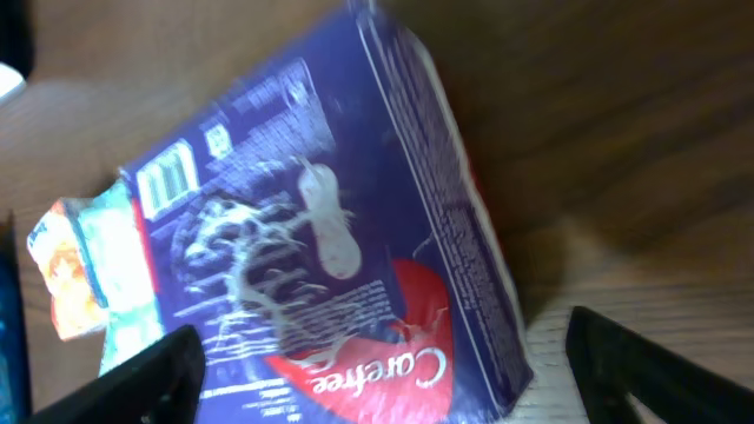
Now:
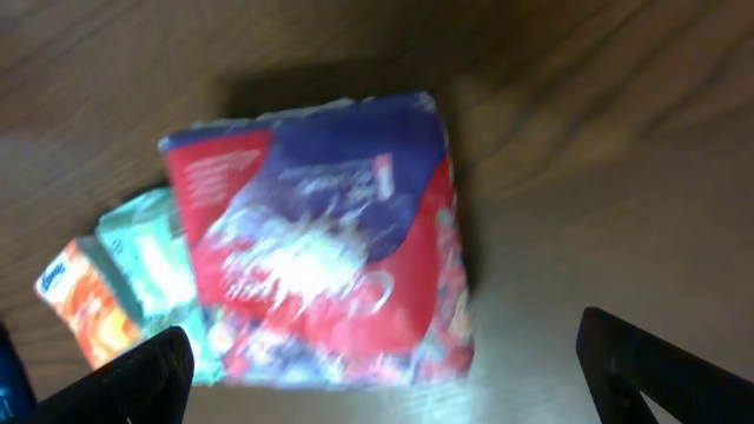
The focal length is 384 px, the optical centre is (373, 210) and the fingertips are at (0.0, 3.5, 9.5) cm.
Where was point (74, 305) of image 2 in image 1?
[51, 268]
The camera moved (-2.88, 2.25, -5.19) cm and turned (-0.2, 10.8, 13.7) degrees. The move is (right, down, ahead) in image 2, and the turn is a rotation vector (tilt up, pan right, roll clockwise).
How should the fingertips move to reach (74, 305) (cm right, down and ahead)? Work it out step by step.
In image 1: (51, 268)
Lens distortion: small
Corrected for the turn = (51, 268) rotated by (0.2, -10.8, -13.7) degrees = (-66, 378)
Shift in x = -66 - 74 = -140 px
Pixels from centre = -66 - 373 = -439 px
Depth = (focal length · move right - pixels from centre · move ahead) / shift = (384 · (-2.88) - (-439) · (-5.19)) / (-140) = (-1105.92 - 2278.41) / (-140) = -3384.33 / (-140) = 24.2 cm
Right of the camera ≈ -19.1 cm
Down from the camera ≈ 6.1 cm
Offset = (right, down, depth) - fingertips = (-19.1, 6.1, 24.2) - (0.0, 3.5, 9.5) = (-19.1, 2.6, 14.7) cm
Between the fingers? no
